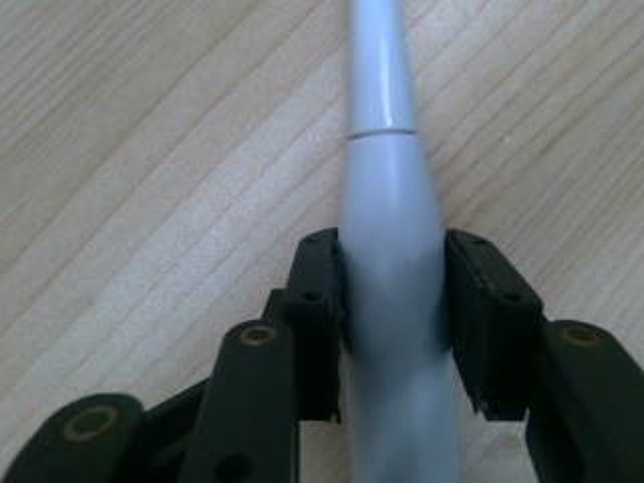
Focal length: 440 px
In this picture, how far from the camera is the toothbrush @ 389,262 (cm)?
8.3 centimeters
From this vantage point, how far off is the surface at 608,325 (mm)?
108 millimeters
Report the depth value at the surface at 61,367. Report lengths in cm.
11.8 centimeters
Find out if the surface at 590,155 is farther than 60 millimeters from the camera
yes
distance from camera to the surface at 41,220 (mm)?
116 millimeters
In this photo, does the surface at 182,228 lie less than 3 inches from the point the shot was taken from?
no
